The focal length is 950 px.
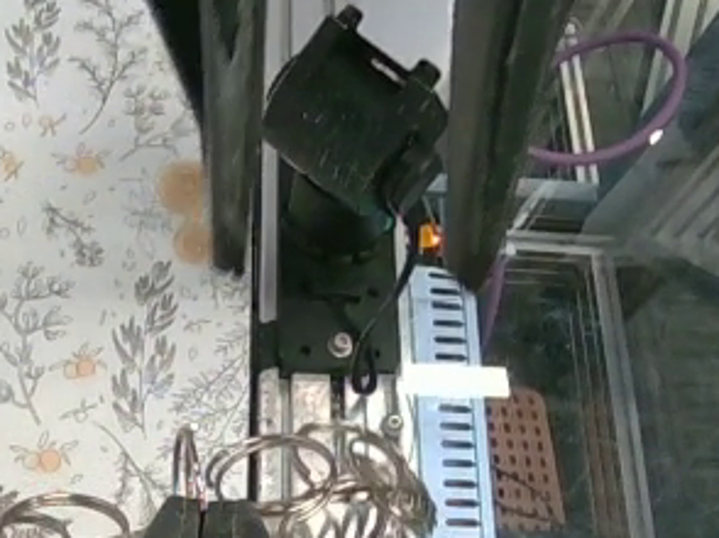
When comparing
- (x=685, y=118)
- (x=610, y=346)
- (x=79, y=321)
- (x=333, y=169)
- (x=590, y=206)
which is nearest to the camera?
(x=333, y=169)

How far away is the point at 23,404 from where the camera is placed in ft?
1.648

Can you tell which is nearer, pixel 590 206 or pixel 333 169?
pixel 333 169

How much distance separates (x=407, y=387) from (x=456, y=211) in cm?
42.3

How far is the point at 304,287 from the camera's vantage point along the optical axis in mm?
562

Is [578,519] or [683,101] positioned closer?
[578,519]

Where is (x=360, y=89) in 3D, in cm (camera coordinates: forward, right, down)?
(46.8, -0.1, -8.3)

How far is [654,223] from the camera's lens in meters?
0.653

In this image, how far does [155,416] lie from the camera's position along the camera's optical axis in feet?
1.688

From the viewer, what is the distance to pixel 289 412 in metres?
0.533

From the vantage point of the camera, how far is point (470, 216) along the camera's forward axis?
0.135m

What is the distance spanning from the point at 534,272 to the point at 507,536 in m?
0.172

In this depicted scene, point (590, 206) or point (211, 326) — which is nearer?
point (211, 326)

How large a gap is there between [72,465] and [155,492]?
1.87 inches

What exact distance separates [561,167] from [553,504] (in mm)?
232

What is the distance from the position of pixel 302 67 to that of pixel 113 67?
0.212 metres

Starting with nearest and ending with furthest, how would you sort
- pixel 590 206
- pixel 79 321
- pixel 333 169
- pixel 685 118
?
pixel 333 169 → pixel 79 321 → pixel 590 206 → pixel 685 118

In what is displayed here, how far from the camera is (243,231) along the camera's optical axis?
13.3cm

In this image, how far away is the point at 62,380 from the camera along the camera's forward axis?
514 mm

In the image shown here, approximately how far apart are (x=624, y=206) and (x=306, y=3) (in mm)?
256

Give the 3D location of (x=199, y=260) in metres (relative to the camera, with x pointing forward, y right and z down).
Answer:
(0.570, -0.096, -0.005)

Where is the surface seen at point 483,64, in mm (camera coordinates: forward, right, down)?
(135, 16, -27)

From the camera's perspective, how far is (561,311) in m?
0.603
